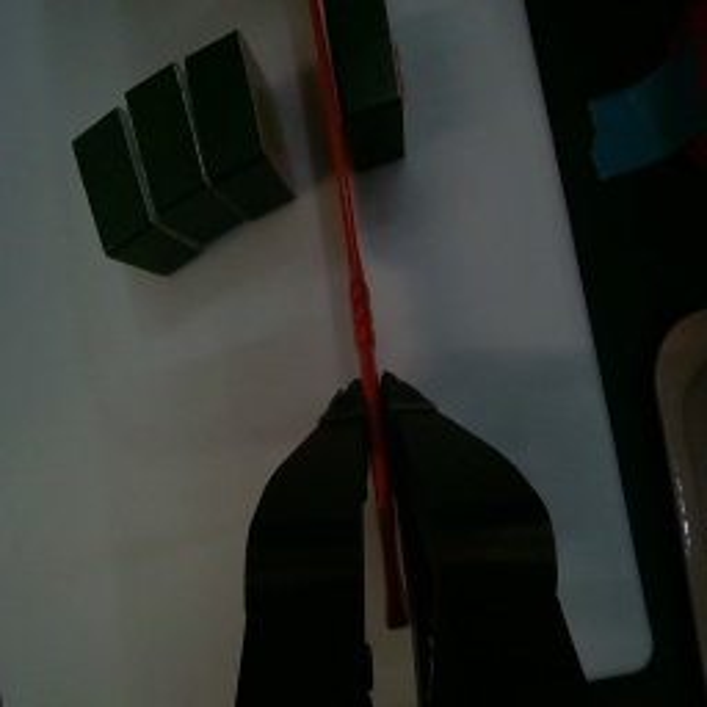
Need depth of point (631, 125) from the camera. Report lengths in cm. 16 centimetres
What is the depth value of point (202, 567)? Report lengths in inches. 7 inches
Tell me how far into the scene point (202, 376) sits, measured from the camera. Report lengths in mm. 183 millimetres
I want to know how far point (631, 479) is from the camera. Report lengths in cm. 15 centimetres
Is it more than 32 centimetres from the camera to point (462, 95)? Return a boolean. false
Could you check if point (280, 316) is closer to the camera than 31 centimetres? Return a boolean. true
